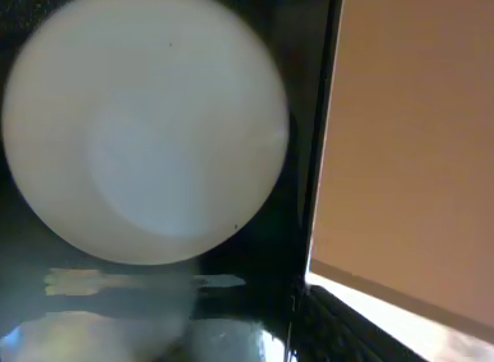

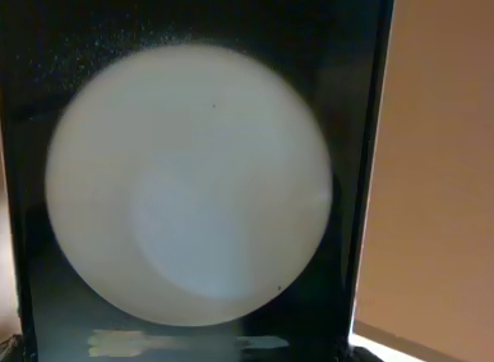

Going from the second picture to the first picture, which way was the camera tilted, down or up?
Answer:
Down.
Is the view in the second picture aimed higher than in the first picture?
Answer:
Yes.
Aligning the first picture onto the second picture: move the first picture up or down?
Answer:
Down.
